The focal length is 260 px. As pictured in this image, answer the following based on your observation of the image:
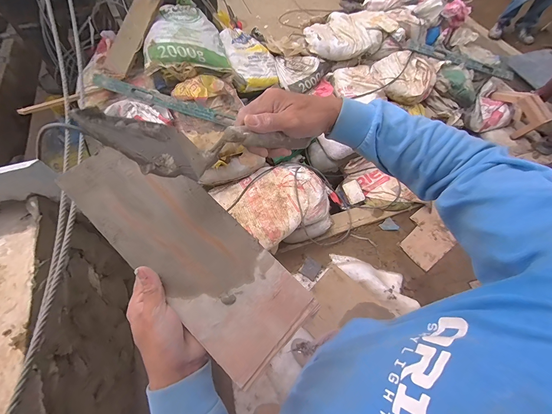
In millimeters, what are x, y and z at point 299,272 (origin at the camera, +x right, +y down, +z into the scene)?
(139, 393, 1536)

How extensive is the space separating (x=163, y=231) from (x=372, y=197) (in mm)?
1638

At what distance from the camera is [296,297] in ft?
1.038

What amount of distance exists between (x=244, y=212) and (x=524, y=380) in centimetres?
134.5

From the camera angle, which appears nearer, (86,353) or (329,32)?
(86,353)

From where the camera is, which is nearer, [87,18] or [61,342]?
[61,342]

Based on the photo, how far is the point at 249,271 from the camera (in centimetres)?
31.9

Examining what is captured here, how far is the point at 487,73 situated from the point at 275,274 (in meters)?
2.605

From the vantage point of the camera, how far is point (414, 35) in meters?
1.786

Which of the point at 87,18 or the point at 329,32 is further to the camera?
the point at 329,32

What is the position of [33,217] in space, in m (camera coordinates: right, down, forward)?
(-0.602, 0.026, 0.637)

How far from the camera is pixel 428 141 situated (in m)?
0.336

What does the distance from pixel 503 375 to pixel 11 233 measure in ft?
2.992

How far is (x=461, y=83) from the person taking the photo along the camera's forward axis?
6.094ft

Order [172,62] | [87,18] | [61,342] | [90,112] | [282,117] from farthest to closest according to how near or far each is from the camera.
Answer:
1. [87,18]
2. [172,62]
3. [61,342]
4. [282,117]
5. [90,112]

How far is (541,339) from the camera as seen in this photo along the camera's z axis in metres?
0.179

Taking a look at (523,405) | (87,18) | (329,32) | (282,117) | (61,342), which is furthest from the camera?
(329,32)

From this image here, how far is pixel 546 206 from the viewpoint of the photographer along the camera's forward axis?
0.769 feet

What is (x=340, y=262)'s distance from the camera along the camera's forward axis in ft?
5.097

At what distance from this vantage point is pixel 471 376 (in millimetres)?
194

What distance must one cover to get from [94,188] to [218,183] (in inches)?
46.61

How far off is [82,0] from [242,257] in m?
2.019

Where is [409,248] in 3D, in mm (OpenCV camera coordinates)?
(837, 259, 1605)
